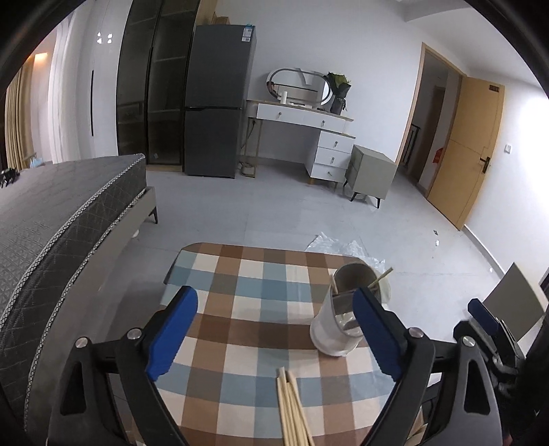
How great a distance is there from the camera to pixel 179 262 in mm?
522

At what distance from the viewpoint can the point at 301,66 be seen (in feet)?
5.196

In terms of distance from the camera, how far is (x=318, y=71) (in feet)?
5.280

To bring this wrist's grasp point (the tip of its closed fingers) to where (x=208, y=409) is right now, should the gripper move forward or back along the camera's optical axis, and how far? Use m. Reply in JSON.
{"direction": "forward", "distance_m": 0.128}

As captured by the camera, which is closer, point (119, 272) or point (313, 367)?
point (313, 367)

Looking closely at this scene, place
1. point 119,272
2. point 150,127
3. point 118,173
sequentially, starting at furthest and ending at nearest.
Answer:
point 150,127, point 119,272, point 118,173

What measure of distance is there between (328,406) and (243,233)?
3.432 ft

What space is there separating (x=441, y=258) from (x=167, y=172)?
2.569 meters

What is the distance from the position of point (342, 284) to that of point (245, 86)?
5.594 feet

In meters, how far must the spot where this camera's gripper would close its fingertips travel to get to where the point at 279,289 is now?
0.394

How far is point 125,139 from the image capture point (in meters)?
1.562

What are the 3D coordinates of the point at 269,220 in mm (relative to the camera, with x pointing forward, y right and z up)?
(1399, -30, 93)

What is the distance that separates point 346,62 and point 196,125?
5.286 ft

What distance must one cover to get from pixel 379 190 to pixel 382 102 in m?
1.060

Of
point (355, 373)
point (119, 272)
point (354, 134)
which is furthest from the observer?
point (354, 134)

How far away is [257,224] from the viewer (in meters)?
1.338

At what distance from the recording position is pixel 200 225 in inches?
48.75

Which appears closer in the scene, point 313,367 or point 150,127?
point 313,367

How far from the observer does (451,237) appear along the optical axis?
5.626 ft

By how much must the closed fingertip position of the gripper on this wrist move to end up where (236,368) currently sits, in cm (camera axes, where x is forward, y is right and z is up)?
(20.5, -6.9, -21.8)

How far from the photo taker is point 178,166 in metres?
1.795

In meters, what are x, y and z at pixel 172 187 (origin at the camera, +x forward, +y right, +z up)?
(1.564, -0.832, 0.385)

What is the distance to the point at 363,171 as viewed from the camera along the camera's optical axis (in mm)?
1649

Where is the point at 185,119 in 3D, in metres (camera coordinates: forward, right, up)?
(1.450, -0.723, 0.942)

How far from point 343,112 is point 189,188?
66.64 inches

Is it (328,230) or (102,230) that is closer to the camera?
(102,230)

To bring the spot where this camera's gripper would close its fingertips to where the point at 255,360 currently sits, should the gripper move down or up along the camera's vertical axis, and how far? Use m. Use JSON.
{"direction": "down", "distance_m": 0.208}
